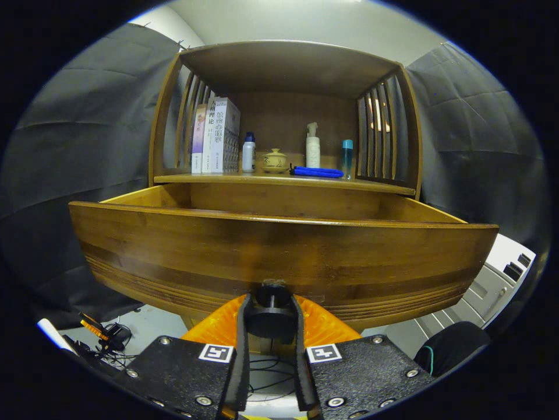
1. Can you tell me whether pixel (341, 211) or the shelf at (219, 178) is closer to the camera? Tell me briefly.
The shelf at (219, 178) is in front.
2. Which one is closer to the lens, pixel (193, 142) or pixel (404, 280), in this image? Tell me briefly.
Pretty sure it's pixel (404, 280).
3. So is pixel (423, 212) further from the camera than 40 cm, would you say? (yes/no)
No
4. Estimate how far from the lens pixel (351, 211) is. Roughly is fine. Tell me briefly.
The depth is 44 cm.
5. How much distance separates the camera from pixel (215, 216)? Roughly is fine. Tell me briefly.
Close to 13 cm.
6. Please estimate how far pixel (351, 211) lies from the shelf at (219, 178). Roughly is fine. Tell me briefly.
roughly 31 cm
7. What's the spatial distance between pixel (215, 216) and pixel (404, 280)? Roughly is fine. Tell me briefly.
Looks like 19 cm.
